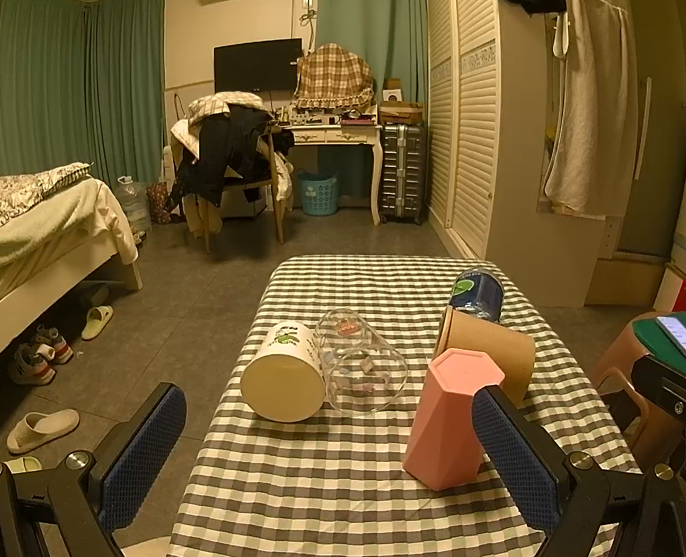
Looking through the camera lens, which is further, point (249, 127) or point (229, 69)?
point (229, 69)

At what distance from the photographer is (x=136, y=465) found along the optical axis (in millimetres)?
68

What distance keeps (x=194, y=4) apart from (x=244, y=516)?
133.79 inches

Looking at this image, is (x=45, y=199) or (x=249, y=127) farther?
(x=249, y=127)

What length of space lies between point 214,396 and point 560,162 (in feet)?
4.882

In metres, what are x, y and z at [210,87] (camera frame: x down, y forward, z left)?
(-1.607, 2.436, 1.084)

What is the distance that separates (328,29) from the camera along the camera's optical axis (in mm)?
2209

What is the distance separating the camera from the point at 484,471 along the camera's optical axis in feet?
0.746

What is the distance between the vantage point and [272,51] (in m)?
2.260

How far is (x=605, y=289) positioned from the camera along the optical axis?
1378 mm

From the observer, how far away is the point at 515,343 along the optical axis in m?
0.265

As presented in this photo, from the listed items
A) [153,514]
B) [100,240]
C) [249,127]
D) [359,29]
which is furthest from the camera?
[359,29]

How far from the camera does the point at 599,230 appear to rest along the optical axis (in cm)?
123.6

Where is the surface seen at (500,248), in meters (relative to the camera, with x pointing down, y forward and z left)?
(-0.125, 1.307, -0.638)

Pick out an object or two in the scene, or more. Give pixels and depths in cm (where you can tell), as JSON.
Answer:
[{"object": "clear glass cup", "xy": [361, 370]}, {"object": "white cup", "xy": [285, 378], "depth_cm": 26.6}, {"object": "pink cup", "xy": [449, 418], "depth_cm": 19.6}, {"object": "checked table", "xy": [319, 511], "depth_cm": 20.2}]

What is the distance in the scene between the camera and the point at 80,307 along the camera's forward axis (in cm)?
133.8

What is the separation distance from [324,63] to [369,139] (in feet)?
2.489

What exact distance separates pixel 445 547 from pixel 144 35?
12.174 feet
